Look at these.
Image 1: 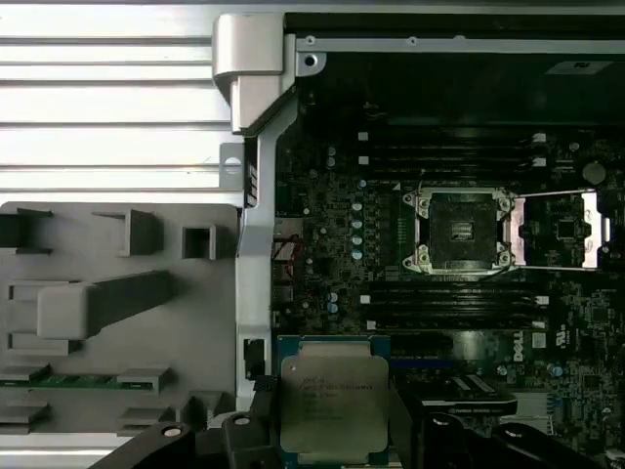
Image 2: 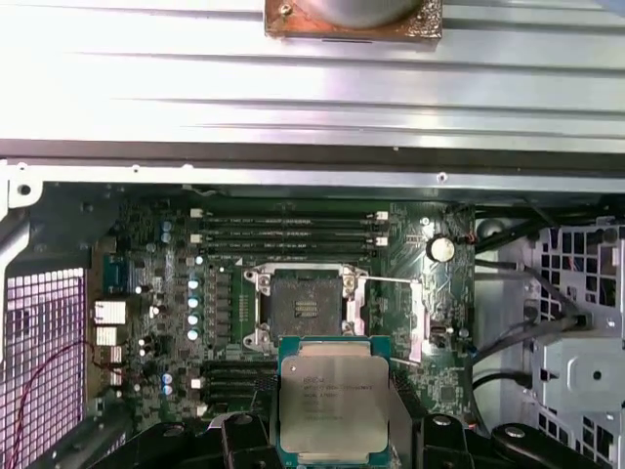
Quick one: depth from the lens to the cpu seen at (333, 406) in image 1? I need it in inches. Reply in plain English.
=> About 5.9 inches from the camera.
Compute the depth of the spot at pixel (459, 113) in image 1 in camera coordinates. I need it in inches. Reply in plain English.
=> Approximately 12.1 inches.
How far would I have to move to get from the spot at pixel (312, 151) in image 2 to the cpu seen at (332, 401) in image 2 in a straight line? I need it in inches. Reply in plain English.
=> My estimate is 4.1 inches.
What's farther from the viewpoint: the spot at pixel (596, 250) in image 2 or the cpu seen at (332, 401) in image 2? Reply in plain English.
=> The spot at pixel (596, 250) in image 2 is more distant.
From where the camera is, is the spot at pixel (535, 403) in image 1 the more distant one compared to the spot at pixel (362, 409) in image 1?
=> yes
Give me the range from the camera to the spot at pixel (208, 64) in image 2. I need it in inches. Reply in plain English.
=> Roughly 6.7 inches.
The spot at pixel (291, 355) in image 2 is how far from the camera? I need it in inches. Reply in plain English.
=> I'd estimate 6.0 inches.
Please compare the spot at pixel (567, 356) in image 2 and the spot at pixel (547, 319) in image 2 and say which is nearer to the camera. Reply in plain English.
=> Closer: the spot at pixel (567, 356) in image 2
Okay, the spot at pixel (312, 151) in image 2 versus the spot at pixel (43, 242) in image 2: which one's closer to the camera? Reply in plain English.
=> the spot at pixel (312, 151) in image 2
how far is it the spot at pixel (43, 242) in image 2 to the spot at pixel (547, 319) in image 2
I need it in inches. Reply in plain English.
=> My estimate is 14.5 inches.
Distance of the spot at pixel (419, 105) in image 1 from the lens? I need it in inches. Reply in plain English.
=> The spot at pixel (419, 105) in image 1 sits about 11.5 inches away.
